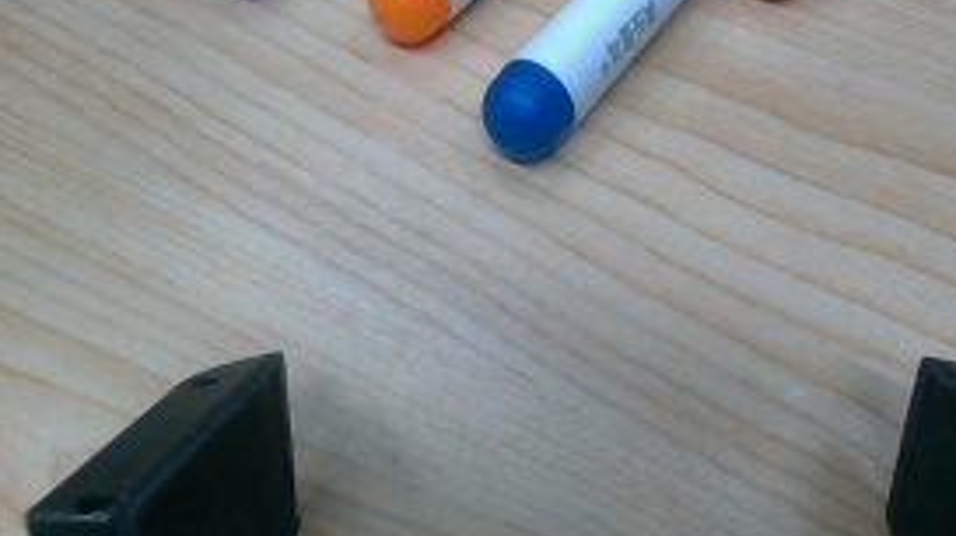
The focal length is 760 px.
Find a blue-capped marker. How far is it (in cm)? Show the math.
Position in the image: (548, 89)
Opposite edges: (566, 9), (628, 65)
Size in the image = sqrt((628 - 566)^2 + (65 - 9)^2) = 84 px
True size ≈ 1.4 cm
Distance = focal length * true size / size in the image = 760 * 1.4 / 84 = 12.7 cm
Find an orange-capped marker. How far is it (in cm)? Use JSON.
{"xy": [411, 12], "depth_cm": 13.5}
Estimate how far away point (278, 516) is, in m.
0.092
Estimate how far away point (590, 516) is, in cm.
10.2
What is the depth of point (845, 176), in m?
0.129
